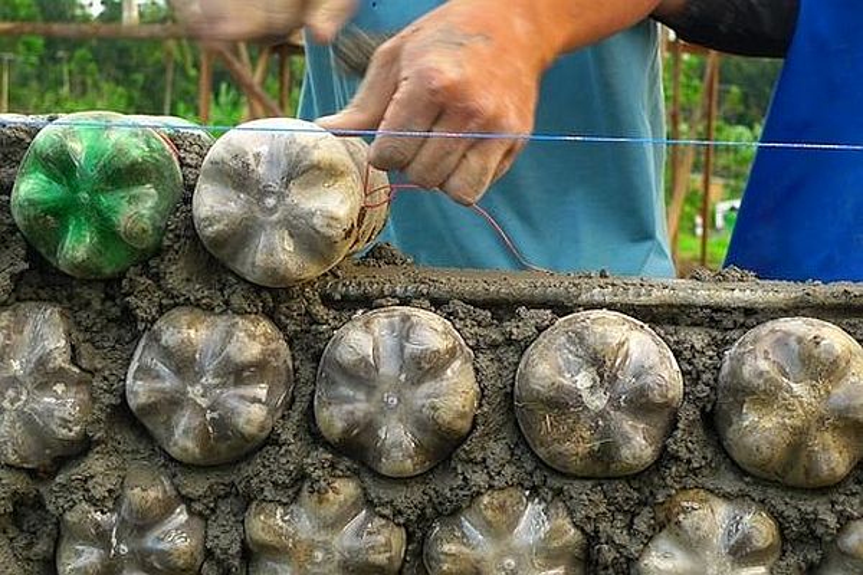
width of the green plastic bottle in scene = 103 millimetres.
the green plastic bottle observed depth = 1151 millimetres.
